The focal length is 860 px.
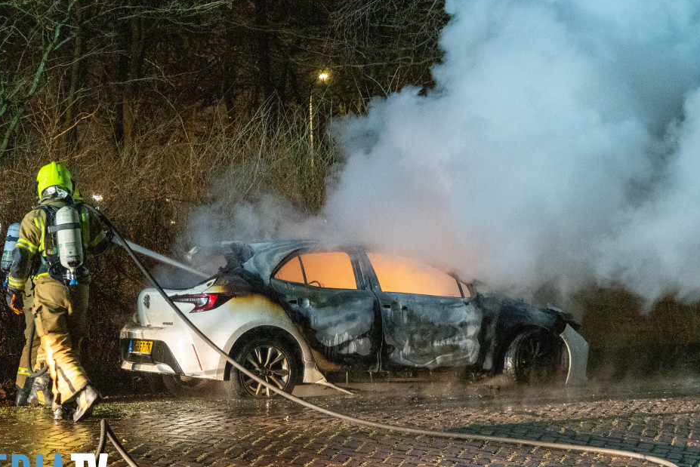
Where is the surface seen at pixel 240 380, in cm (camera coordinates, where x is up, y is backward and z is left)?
(-135, -785, 101)

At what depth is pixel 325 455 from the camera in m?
5.55

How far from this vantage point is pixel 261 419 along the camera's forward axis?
693 cm

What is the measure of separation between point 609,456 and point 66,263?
4.16 meters

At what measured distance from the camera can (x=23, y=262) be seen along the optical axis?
6623mm

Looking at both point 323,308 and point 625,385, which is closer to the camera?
point 323,308

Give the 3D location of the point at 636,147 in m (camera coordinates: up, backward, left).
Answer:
(0.82, -8.17, -2.75)

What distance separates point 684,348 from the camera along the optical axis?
1301 centimetres

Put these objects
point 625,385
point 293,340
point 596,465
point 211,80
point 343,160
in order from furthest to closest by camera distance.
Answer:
point 211,80 → point 343,160 → point 625,385 → point 293,340 → point 596,465

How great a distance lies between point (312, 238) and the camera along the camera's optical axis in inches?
330

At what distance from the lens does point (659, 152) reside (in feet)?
27.0

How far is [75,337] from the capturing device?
22.0 feet

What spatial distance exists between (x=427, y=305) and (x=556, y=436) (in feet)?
7.74

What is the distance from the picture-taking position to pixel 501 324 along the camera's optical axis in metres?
8.58

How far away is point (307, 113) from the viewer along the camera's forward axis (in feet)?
45.8

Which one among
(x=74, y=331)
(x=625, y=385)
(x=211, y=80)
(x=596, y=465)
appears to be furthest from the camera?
(x=211, y=80)

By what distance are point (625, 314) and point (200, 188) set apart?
6.77m

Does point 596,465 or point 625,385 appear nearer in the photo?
point 596,465

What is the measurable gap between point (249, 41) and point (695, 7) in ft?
47.4

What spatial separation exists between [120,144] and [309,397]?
7.91m

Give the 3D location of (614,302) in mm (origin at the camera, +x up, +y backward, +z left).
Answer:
(-1062, -13118, -4084)

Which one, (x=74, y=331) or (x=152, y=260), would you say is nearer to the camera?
(x=74, y=331)

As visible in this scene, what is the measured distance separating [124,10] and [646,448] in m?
11.9
